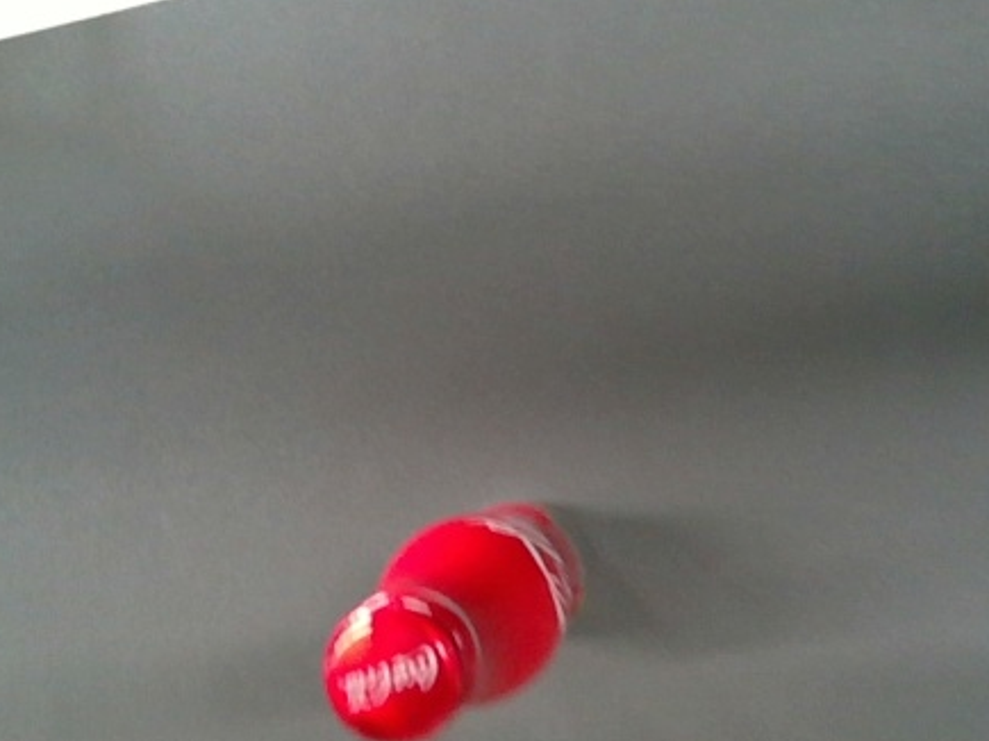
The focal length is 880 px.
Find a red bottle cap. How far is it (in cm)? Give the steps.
Position in the image: (399, 653)
Endpoints: (325, 656), (466, 678)
Span in the image = √((466 - 325)² + (678 - 656)²) = 143 px
Physical span ≈ 2.8 cm
Distance = focal length × physical span / span in the image = 880 × 2.8 / 143 = 17.2 cm
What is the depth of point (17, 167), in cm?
38.1
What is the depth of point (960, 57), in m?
0.329
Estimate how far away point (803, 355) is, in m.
0.336
